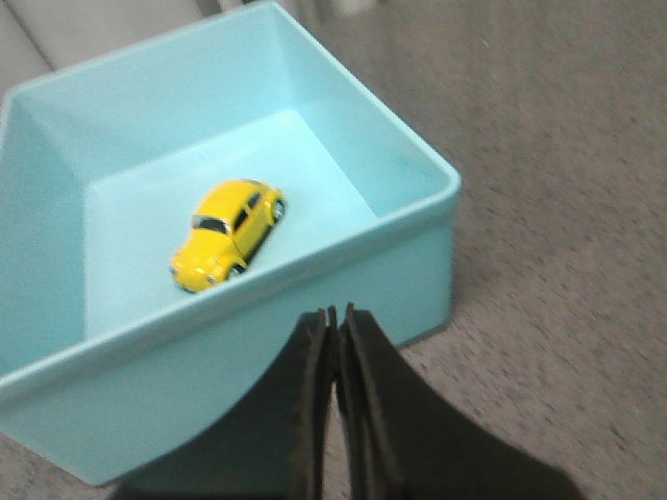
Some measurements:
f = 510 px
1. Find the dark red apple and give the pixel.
Dark red apple not visible.
2. What's the z-distance of the blue box at x=406, y=168 from the camera? Answer in inches.
Roughly 11.1 inches.
3. In the actual world, the spot at pixel x=574, y=72 is how far from the spot at pixel x=482, y=431? Answer in inches.
Roughly 18.8 inches.
4. Find the distance between the yellow beetle and the camera. Answer in inches.
Roughly 13.7 inches.
